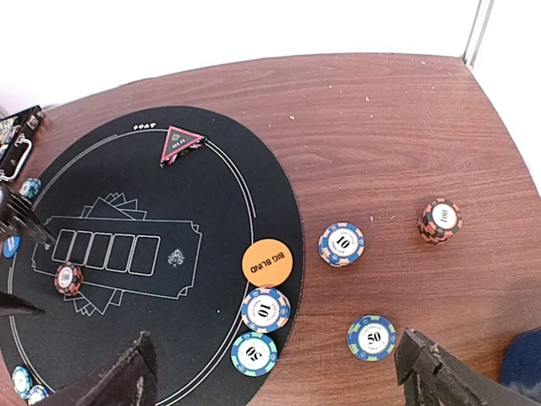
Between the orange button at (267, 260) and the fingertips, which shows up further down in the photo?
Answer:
The fingertips are further down in the photo.
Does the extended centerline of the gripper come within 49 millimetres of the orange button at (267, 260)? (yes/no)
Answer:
no
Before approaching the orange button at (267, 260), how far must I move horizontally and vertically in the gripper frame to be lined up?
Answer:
Move 0.9 centimetres to the left and 7.3 centimetres down.
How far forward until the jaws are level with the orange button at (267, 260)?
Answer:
About 16.2 centimetres, forward only.
